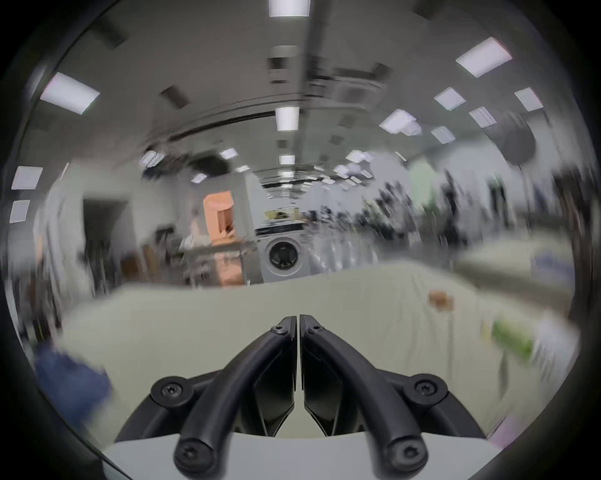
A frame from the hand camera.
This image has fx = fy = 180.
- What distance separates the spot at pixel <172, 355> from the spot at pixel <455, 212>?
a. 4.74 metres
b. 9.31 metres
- a
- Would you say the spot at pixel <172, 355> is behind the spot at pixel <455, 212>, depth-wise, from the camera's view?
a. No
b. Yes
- a
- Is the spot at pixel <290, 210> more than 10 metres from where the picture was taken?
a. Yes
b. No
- b
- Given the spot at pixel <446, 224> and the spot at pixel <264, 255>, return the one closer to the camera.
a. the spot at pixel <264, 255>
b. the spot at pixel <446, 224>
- a
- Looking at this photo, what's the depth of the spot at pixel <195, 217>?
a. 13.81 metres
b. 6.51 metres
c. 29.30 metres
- b
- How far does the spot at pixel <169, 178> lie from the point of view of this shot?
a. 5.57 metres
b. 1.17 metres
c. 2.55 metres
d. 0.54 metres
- a
